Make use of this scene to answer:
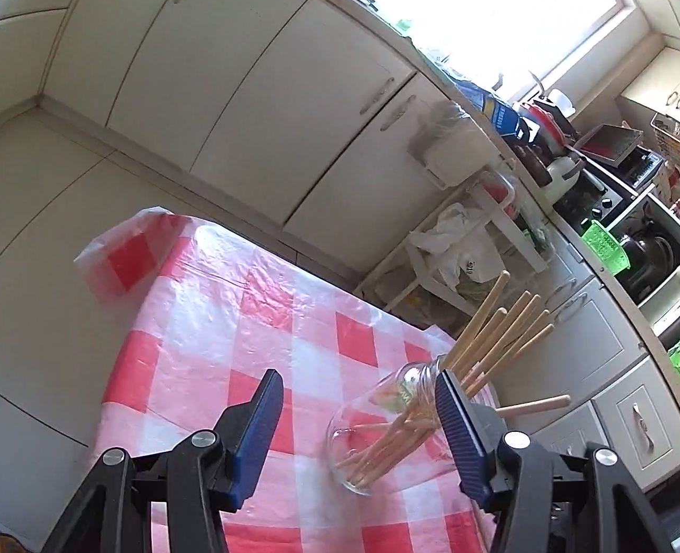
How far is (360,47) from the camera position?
27.43 inches

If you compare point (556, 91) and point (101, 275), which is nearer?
point (101, 275)

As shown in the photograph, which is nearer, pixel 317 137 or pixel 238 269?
pixel 238 269

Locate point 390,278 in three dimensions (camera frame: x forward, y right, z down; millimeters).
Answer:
(1082, 170, 6)

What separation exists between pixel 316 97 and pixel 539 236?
0.756 meters

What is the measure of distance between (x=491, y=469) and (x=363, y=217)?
990 millimetres

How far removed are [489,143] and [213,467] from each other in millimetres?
896

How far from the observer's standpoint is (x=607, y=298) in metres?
0.731

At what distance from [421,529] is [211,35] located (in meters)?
1.054

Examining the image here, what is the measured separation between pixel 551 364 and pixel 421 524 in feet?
2.715

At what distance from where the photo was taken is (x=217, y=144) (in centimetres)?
85.4

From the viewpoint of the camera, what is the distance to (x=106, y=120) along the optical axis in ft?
2.443

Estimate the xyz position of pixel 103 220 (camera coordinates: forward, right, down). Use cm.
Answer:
(68.4, -62.6, -15.6)

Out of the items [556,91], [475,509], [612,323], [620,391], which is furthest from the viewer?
[556,91]

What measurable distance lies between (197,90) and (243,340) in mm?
821

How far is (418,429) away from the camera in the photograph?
0.185 meters

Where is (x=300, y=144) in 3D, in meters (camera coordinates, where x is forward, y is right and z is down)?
(0.872, -0.116, -0.379)

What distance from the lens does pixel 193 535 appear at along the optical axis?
1.67 inches

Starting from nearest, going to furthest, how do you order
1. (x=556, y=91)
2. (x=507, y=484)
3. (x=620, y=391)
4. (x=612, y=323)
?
(x=507, y=484) → (x=620, y=391) → (x=612, y=323) → (x=556, y=91)

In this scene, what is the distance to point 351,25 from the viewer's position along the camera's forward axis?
65.4 centimetres

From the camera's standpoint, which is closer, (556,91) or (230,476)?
(230,476)

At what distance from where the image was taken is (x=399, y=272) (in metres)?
1.065

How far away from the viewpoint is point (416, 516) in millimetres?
229
